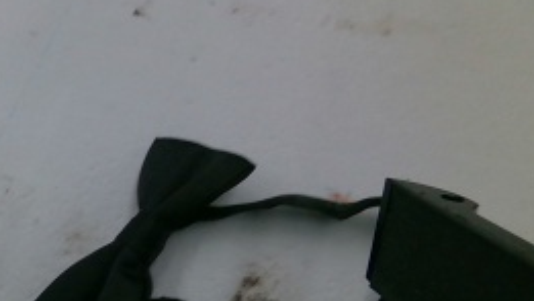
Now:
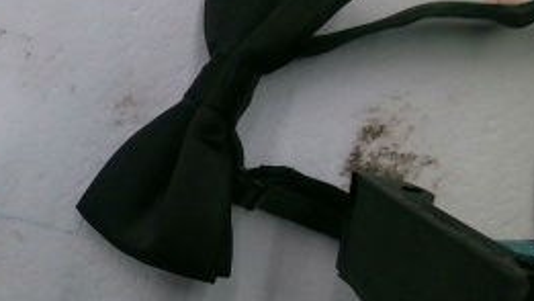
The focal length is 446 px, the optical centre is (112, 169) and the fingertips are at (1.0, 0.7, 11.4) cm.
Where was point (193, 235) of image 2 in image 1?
out of view
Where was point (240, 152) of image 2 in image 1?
[150, 285]
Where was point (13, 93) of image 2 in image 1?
out of view
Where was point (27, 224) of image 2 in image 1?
out of view
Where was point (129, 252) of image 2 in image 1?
out of view
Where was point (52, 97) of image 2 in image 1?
[19, 225]
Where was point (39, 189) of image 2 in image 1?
out of view
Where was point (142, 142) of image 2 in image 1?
[80, 269]
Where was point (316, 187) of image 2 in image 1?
out of view
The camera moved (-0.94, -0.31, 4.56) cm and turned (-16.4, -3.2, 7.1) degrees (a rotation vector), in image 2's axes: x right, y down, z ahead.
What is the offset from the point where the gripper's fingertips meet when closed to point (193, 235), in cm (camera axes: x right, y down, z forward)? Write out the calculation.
In image 1: out of view, so can't triangulate
Depth ≈ 11.6 cm
Right of the camera = (x - centre x) · depth / focal length = (193 - 112) · 11.6 / 446 = 2.1 cm
Down from the camera = (y - centre y) · depth / focal length = (235 - 169) · 11.6 / 446 = 1.7 cm
Offset = (right, down, depth) - fingertips = (2.1, 1.7, 11.6) - (1.0, 0.7, 11.4) = (1.1, 1.0, 0.2) cm
Between the fingers? yes
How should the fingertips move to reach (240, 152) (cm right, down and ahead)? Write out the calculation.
In image 1: (150, 285)
Lens distortion: small
With the camera's turn undone = (150, 285) rotated by (16.4, 3.2, -7.1) degrees = (180, 149)
Disparity in x = 180 - 240 = -60 px
Pixels from centre = 180 - 112 = 68 px
Depth = (focal length · move right - pixels from centre · move ahead) / disparity = (446 · (-0.94) - 68 · 4.56) / (-60) = (-419.24 - 310.08) / (-60) = -729.32 / (-60) = 12.2 cm
Right of the camera = (x - centre x) · depth / focal length = (240 - 112) · 12.2 / 446 = 3.5 cm
Down from the camera = (y - centre y) · depth / focal length = (152 - 169) · 12.2 / 446 = -0.5 cm
Offset = (right, down, depth) - fingertips = (3.5, -0.5, 12.2) - (1.0, 0.7, 11.4) = (2.5, -1.2, 0.8) cm
Between the fingers? maybe
